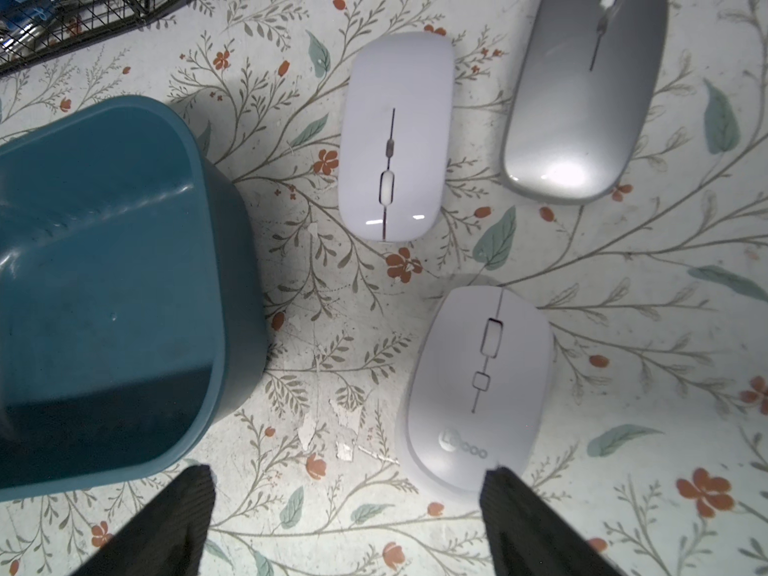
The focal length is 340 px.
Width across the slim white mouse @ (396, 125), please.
56 millimeters wide.

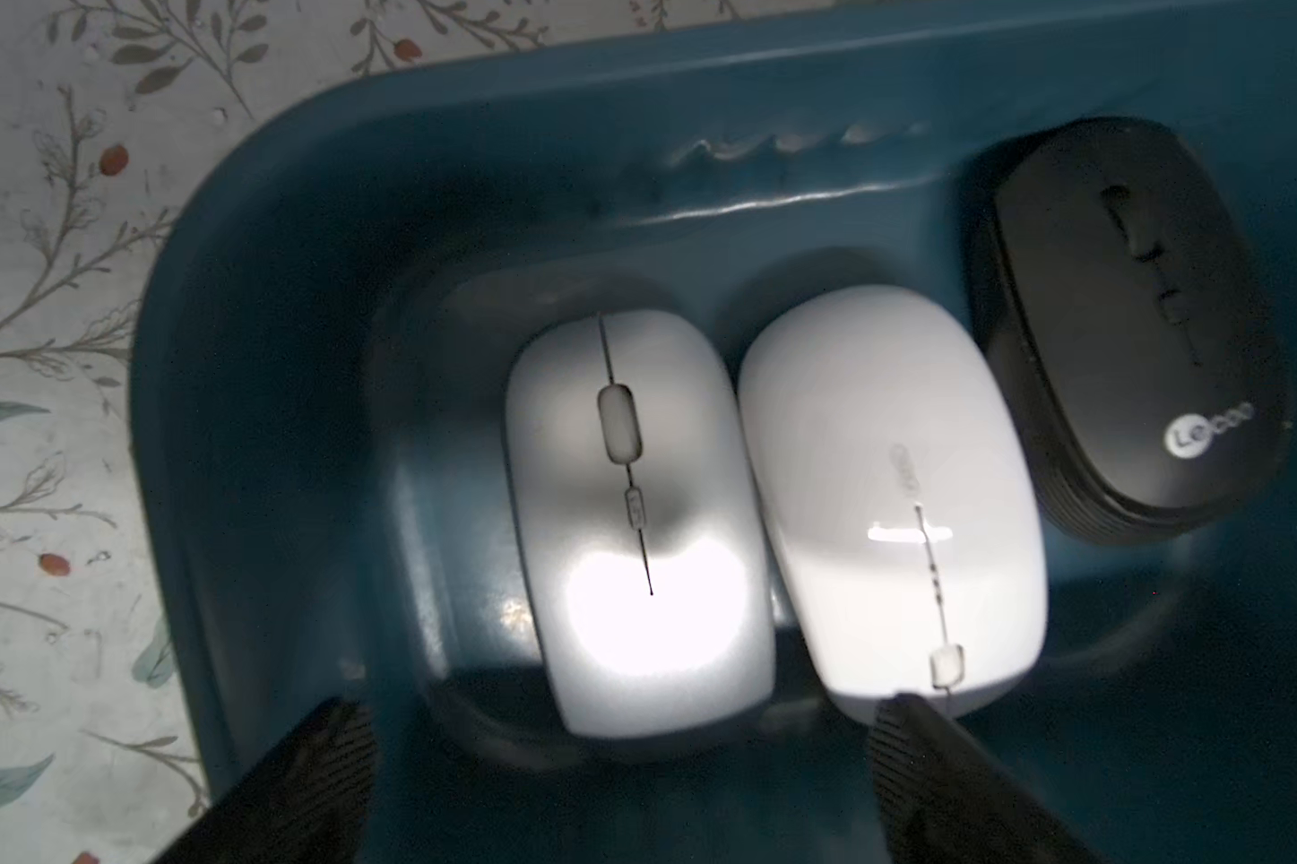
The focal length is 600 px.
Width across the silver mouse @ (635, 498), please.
55 millimeters wide.

